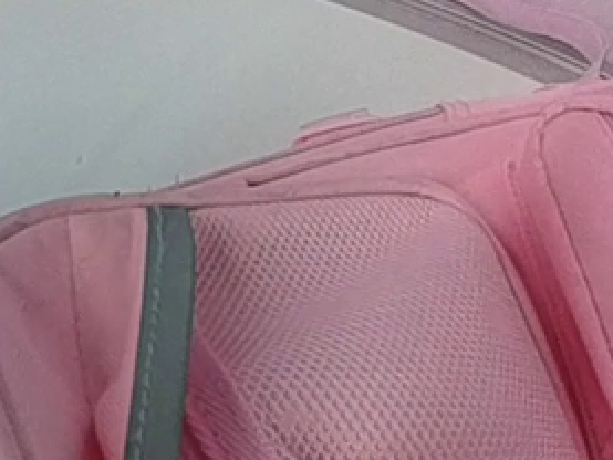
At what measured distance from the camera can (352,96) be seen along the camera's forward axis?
0.431 meters

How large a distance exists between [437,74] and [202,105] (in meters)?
0.137

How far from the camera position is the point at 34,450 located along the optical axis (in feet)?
0.314

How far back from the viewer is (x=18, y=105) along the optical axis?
0.468 m

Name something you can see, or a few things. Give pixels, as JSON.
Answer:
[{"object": "grey reflective strip", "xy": [156, 443]}]

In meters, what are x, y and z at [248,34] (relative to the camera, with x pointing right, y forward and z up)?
(-0.033, 0.472, 0.123)

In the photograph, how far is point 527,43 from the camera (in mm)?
449

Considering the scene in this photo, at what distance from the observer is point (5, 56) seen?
49.7 centimetres

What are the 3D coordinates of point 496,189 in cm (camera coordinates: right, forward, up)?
(6.0, 23.7, 1.4)

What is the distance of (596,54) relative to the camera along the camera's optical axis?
0.441m

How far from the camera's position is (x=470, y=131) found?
241 millimetres

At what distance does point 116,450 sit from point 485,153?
0.551 feet

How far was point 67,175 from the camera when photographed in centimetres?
42.8
